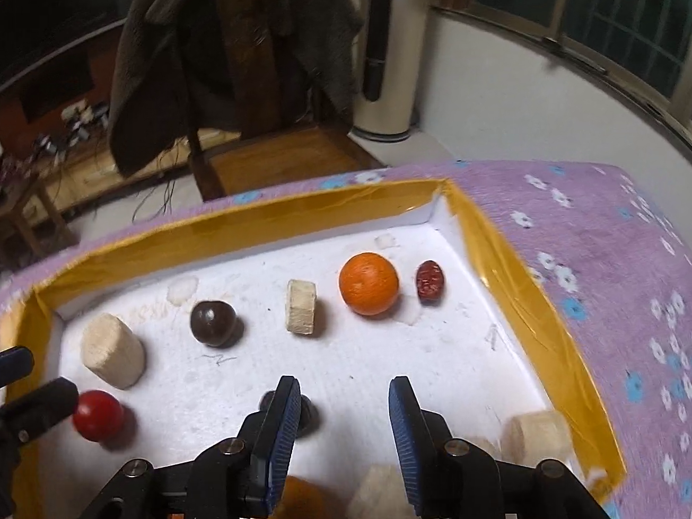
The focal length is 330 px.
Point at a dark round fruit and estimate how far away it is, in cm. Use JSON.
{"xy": [213, 319], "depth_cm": 16.4}
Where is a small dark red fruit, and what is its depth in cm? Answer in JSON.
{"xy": [98, 417], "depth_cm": 12.4}
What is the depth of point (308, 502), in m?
0.11
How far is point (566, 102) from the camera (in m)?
0.85
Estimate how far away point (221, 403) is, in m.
0.16
